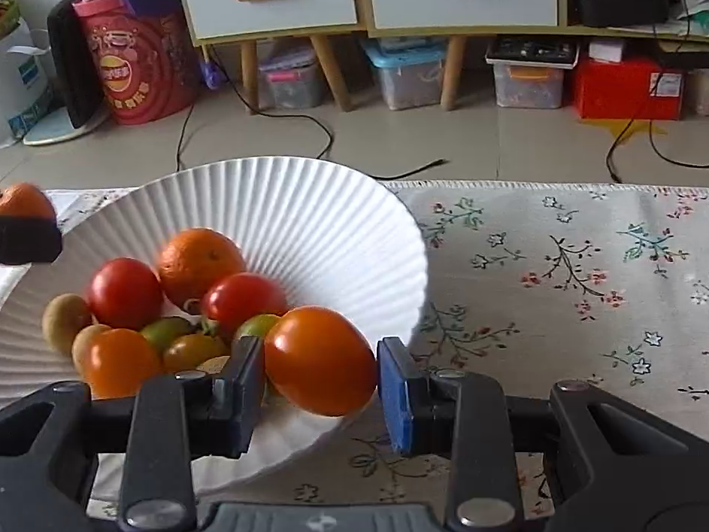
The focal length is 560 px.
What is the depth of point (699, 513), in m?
0.048
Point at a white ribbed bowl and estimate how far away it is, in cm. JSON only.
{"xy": [313, 226], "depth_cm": 28.3}
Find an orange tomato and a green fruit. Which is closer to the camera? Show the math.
Orange tomato: at (322, 366), depth: about 13.4 cm
Green fruit: at (167, 335), depth: about 23.3 cm
Depths: 13.4 < 23.3
Closer to the camera: orange tomato
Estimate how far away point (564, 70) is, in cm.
106.9
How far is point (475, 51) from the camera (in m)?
1.113
